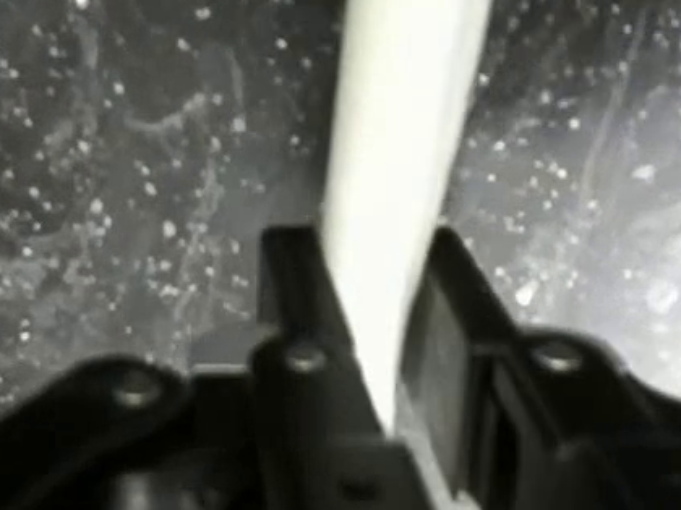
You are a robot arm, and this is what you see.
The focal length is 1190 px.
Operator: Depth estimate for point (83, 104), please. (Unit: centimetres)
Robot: Around 18.9 centimetres
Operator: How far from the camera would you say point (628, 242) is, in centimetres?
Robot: Around 18.8 centimetres
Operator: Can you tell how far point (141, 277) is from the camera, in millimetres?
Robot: Around 206 millimetres
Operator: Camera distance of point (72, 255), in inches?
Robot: Around 8.1 inches
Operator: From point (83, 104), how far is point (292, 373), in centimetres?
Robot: Around 8.0 centimetres
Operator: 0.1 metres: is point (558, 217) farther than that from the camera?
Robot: Yep
